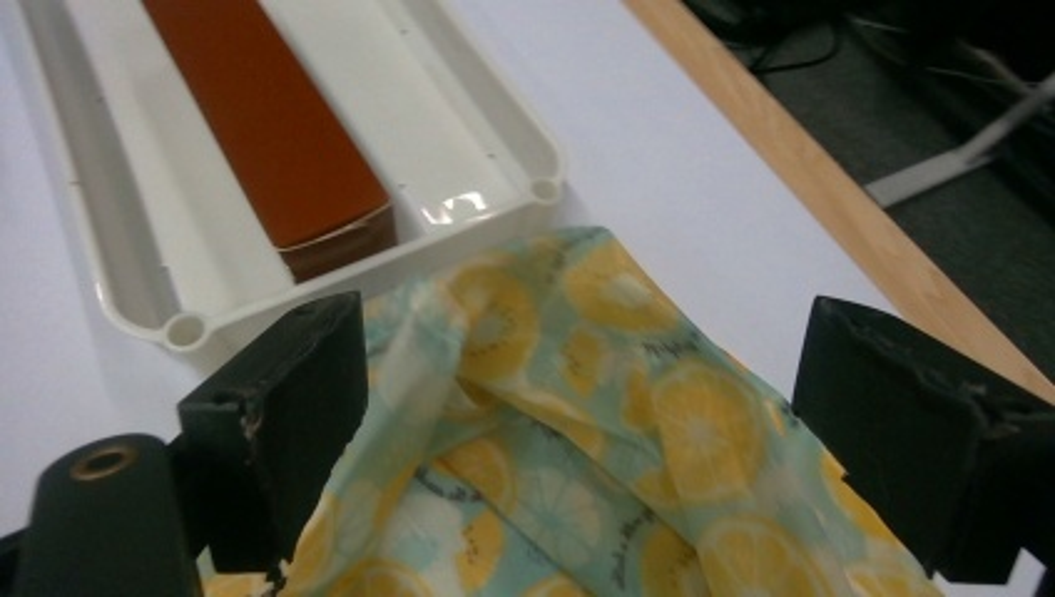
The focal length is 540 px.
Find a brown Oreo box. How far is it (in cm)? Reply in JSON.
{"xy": [267, 123], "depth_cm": 22.6}
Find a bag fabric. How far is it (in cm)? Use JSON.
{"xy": [585, 421], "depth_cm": 21.5}
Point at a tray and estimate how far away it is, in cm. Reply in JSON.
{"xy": [125, 287], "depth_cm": 21.6}
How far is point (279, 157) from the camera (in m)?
0.219
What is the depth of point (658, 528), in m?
0.226
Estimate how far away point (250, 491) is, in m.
0.064
